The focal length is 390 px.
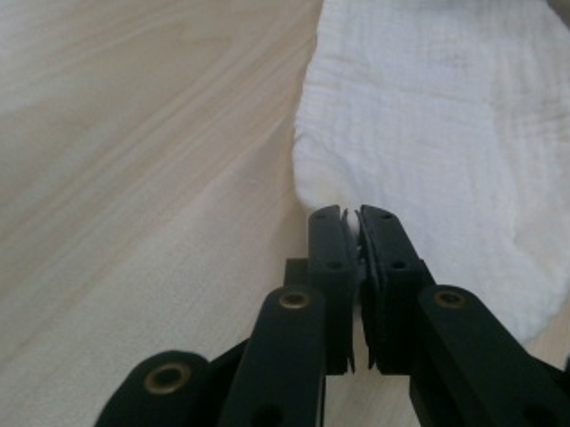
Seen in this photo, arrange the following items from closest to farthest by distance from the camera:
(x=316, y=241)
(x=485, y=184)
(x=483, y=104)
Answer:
(x=316, y=241) → (x=485, y=184) → (x=483, y=104)

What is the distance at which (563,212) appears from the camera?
0.164m

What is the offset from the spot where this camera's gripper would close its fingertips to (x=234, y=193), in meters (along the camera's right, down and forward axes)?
(-0.037, -0.015, 0.033)

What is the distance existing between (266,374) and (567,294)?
0.152 m

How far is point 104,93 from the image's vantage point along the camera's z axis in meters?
0.154

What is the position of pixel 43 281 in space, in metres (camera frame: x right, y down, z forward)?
(-0.070, 0.020, 0.117)

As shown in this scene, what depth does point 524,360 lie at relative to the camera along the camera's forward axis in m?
0.053

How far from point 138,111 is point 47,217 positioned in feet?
0.172

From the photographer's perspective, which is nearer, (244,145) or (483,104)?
(244,145)

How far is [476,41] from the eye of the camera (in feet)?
0.731

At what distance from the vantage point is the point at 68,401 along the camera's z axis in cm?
10.5

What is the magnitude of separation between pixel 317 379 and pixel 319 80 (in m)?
0.158

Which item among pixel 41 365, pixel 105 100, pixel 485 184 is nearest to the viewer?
pixel 41 365

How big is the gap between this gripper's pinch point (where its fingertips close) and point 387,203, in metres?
0.053

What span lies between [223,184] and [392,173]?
2.89 inches

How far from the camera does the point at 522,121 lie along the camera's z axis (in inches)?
7.69

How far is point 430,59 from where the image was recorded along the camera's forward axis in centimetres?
21.2

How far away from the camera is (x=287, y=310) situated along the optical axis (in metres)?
0.068

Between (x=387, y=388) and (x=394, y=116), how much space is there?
12.4cm

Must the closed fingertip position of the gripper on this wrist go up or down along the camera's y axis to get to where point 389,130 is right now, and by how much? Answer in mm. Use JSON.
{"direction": "up", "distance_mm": 47}

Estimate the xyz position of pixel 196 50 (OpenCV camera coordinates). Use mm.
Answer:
(-39, -73, 177)

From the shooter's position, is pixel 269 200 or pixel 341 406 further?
pixel 269 200

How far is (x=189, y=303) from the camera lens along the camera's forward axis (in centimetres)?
12.3

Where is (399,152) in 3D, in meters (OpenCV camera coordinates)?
(0.053, -0.028, 0.175)

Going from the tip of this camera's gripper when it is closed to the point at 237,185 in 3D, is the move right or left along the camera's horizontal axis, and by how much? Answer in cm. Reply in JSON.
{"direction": "left", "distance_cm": 3.6}

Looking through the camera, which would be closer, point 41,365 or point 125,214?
point 41,365
